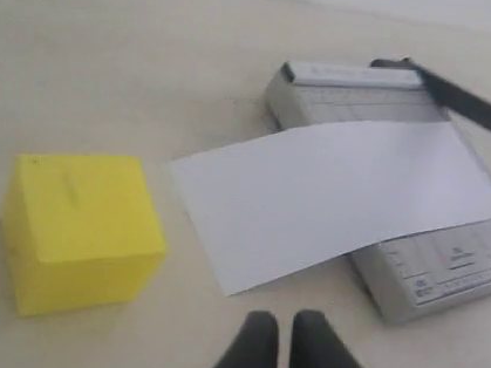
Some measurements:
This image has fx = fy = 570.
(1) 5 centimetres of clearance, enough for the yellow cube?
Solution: no
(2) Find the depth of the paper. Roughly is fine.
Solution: 42 centimetres
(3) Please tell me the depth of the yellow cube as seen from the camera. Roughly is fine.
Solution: 28 centimetres
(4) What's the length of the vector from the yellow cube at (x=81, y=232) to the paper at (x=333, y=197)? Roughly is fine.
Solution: 19 centimetres
